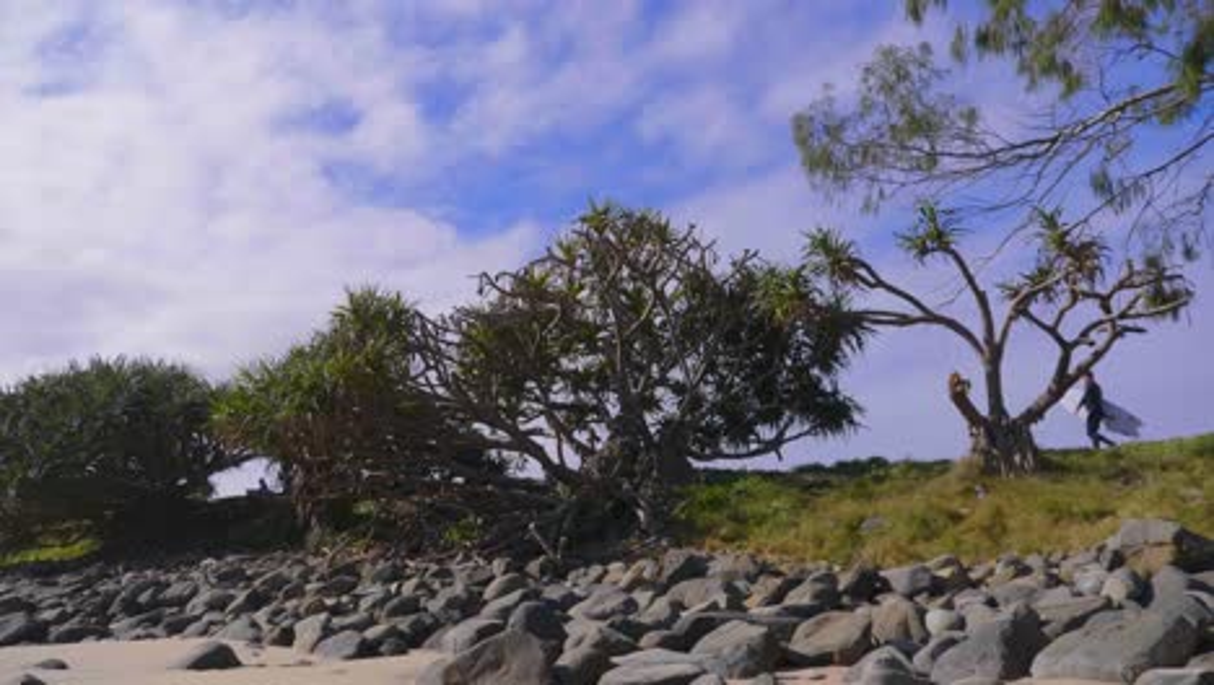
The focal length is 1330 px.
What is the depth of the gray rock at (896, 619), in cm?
692.2
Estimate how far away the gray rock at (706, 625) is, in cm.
725.0
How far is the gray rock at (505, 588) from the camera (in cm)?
1055.5
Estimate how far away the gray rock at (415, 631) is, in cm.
855.5
